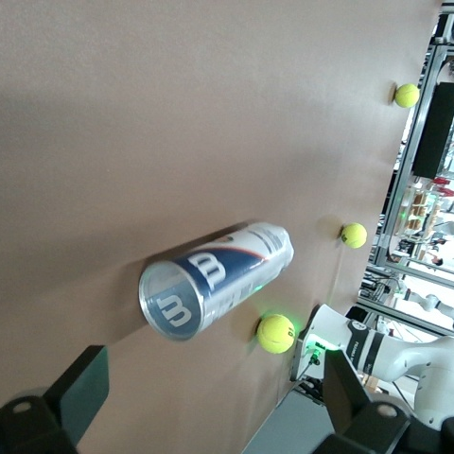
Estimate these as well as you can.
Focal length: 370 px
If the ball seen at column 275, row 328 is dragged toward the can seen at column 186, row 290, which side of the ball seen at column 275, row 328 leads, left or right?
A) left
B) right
A
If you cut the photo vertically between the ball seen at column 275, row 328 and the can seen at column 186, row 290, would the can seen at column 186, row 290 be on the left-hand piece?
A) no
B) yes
B
